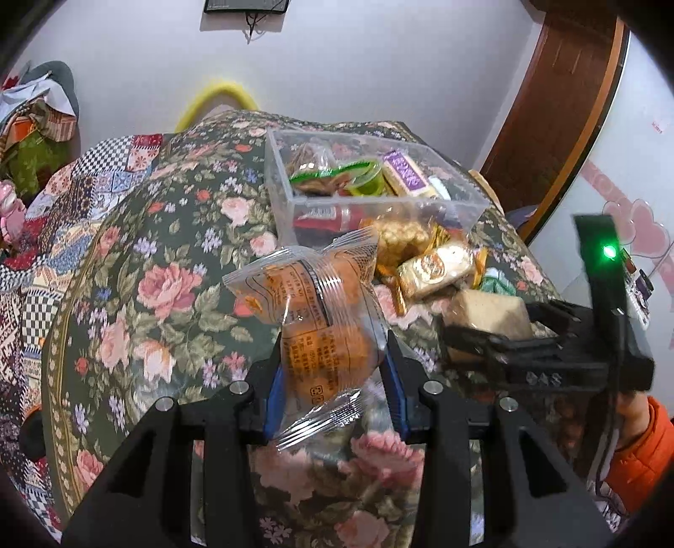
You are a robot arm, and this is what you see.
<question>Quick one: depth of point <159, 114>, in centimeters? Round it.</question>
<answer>about 92 centimeters</answer>
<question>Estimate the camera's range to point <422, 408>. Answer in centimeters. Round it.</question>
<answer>about 7 centimeters</answer>
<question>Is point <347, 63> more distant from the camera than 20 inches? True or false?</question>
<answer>true</answer>
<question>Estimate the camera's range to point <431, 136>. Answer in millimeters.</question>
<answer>about 1671 millimeters</answer>
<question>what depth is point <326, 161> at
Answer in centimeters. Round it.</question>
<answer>about 23 centimeters</answer>
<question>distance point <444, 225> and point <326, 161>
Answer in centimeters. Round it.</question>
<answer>about 15 centimeters</answer>
